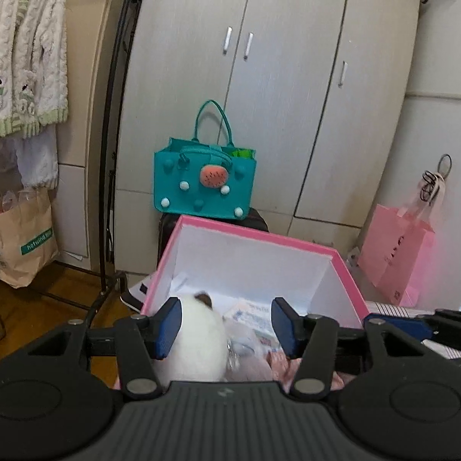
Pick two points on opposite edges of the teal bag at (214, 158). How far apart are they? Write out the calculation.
Actual size ≈ 29.2 cm
Opposite edges: (155, 152), (255, 163)
Size in the image = √((255 − 155)² + (163 − 152)²) = 101 px
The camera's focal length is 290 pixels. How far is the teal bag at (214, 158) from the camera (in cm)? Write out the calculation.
Depth = focal length × actual size / size in the image = 290 × 29.2 / 101 = 83.8 cm
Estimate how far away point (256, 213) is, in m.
1.035
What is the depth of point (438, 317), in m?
0.172
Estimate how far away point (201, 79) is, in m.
0.855
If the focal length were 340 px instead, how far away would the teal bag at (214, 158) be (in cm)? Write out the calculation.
Depth = focal length × actual size / size in the image = 340 × 29.2 / 101 = 98.3 cm
